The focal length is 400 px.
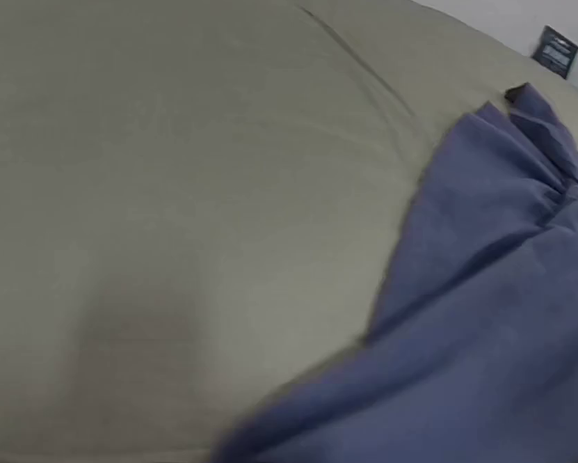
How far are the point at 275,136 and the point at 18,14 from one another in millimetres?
283

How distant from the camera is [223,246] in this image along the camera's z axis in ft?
0.553

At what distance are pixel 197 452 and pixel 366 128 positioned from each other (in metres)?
0.232

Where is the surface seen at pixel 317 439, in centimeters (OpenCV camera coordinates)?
(1.3, 7.4, 13.0)

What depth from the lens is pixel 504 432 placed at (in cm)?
16.1

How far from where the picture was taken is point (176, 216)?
171 mm

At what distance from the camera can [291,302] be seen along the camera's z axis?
162 mm

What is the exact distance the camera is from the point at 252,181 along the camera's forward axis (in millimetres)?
201

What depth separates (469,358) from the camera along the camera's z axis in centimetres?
17.3

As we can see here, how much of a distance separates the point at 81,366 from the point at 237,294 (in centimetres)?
6.7

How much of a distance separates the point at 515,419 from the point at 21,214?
25.4 cm

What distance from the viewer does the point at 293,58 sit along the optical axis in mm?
319

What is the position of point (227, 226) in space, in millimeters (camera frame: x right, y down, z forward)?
(-27, -2, 176)

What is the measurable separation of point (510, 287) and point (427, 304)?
6.5 cm

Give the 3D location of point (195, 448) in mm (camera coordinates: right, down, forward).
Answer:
(-29, 71, 114)

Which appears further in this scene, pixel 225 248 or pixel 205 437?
pixel 225 248

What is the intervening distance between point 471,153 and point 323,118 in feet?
0.397

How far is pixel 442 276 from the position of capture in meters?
0.198

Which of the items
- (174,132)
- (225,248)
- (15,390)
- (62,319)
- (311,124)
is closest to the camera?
(15,390)

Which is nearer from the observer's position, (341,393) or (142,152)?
(341,393)

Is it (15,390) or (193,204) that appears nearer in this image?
(15,390)

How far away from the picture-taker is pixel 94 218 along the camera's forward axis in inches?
6.18

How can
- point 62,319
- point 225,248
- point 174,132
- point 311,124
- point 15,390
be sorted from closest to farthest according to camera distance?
point 15,390, point 62,319, point 225,248, point 174,132, point 311,124
